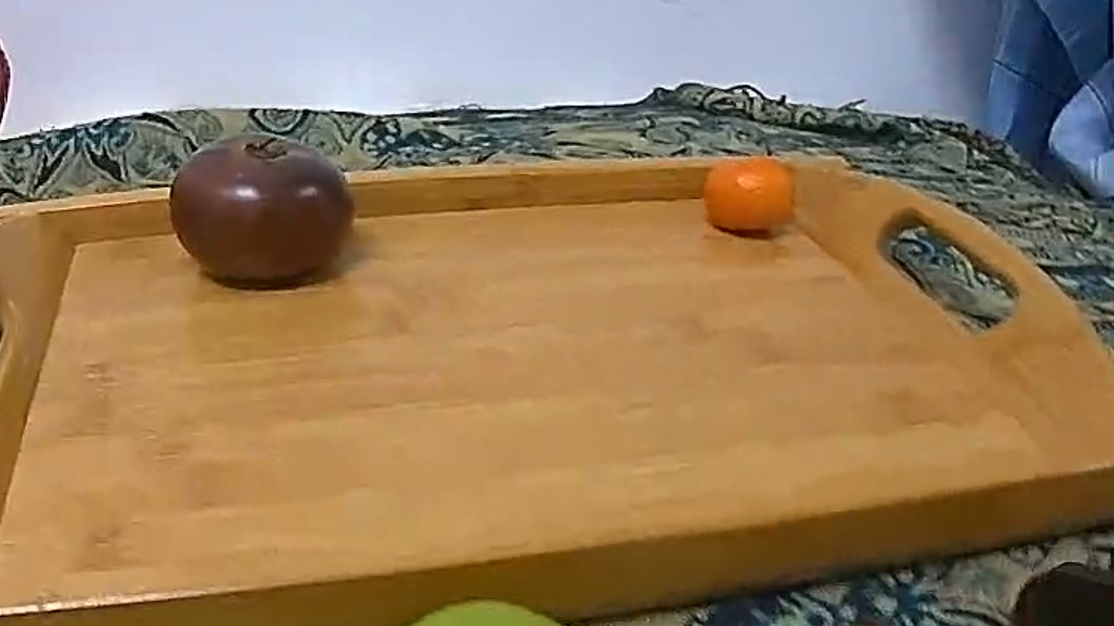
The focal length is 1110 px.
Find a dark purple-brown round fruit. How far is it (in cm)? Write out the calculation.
Position in the image: (259, 210)
Opposite edges: (170, 211), (351, 211)
Apparent span = 351 - 170 = 181 px
Actual span: about 6.6 cm
Distance from the camera = focal length * actual span / apparent span = 1110 * 6.6 / 181 = 40.5 cm
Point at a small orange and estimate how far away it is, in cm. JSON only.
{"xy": [747, 197], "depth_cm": 43.8}
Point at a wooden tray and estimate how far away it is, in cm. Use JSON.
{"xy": [565, 397], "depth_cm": 33.2}
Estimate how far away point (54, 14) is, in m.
0.696
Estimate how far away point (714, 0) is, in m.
0.801
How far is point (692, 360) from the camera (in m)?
0.354
